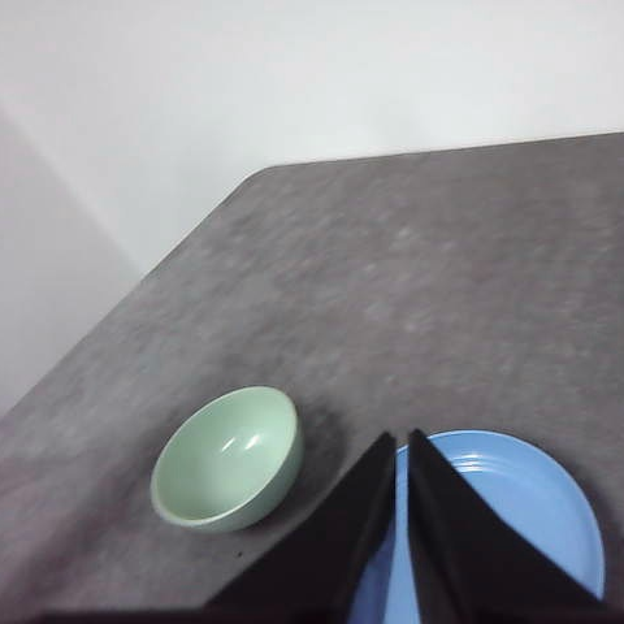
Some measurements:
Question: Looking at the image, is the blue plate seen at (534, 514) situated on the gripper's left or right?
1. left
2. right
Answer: 2

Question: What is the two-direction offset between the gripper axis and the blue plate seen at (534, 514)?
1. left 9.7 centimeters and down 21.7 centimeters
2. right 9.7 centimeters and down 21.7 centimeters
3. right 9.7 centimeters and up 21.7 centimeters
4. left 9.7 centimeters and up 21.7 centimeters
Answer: 2

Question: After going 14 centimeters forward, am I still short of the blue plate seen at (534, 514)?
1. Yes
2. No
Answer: 1

